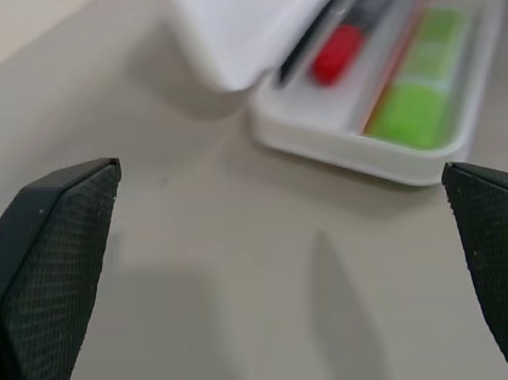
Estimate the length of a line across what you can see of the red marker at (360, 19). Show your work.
True size ≈ 1.4 cm
Opposite edges: (348, 10), (373, 28)
Size in pixels = √((373 - 348)² + (28 - 10)²) = 31 px
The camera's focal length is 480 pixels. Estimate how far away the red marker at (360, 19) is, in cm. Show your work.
Distance = focal length · true size / size in pixels = 480 · 1.4 / 31 = 21.7 cm
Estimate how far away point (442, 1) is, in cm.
23.6
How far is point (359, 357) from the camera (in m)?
0.12
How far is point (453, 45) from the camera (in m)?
0.21
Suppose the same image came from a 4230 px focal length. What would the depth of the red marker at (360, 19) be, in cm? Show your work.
Distance = focal length · true size / size in pixels = 4230 · 1.4 / 31 = 191.0 cm
